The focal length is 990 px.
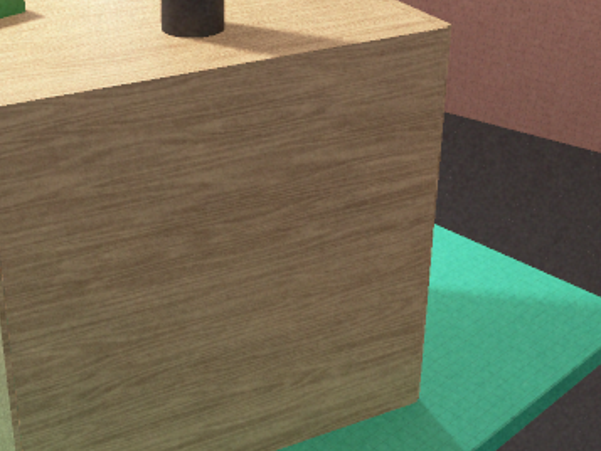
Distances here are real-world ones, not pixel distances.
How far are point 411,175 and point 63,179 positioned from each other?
357 millimetres

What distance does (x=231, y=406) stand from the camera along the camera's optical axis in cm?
100.4

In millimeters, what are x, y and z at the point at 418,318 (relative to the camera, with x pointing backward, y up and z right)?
(-1083, -97, 123)

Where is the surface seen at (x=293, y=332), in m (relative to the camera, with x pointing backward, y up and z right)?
(-1.002, -0.105, -0.007)

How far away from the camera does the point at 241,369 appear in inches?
38.94

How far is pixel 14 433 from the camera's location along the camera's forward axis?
0.891m

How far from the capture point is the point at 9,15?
36.88 inches

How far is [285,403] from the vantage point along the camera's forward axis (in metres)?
1.040

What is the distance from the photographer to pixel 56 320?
85.6 centimetres

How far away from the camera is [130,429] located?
3.126ft

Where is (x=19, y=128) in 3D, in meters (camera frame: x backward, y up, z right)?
(-0.758, 0.075, -0.220)

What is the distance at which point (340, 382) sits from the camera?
106.7cm

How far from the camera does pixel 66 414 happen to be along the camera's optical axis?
90.7cm
